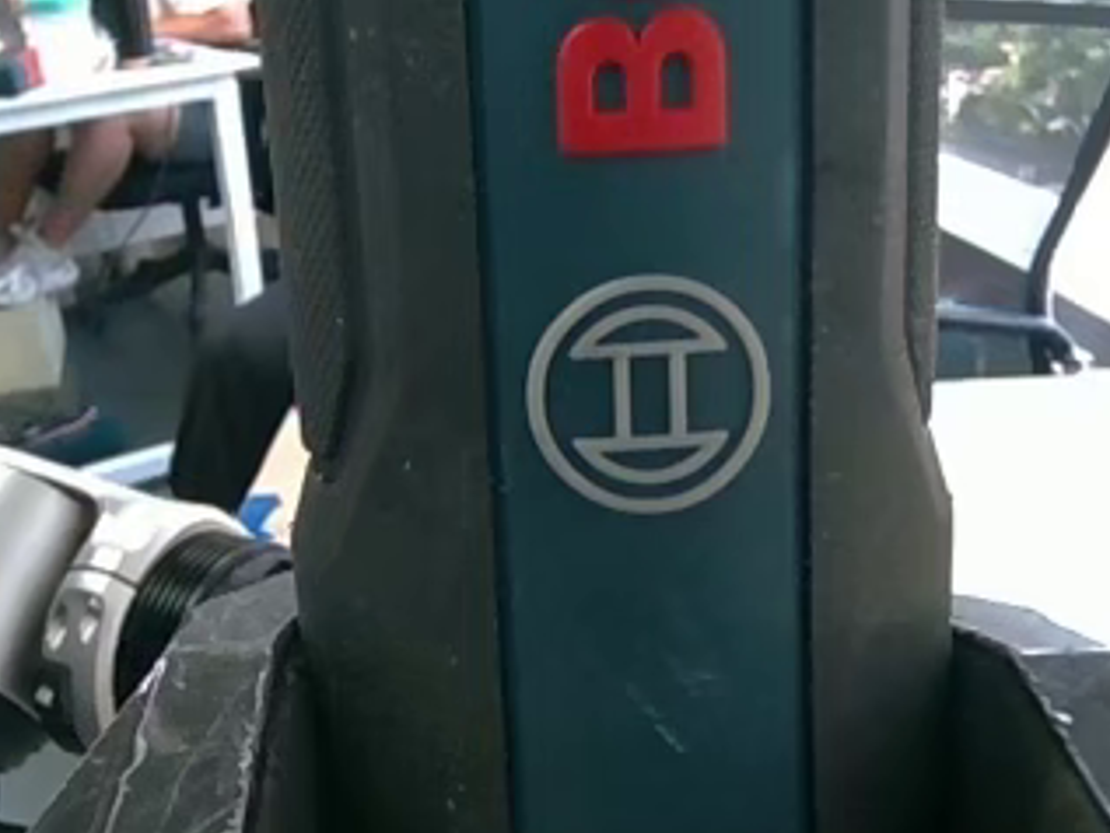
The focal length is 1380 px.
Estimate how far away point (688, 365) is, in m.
0.067
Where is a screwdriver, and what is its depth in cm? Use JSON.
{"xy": [604, 334], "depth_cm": 6.6}
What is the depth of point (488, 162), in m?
0.064
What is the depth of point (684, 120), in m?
0.064
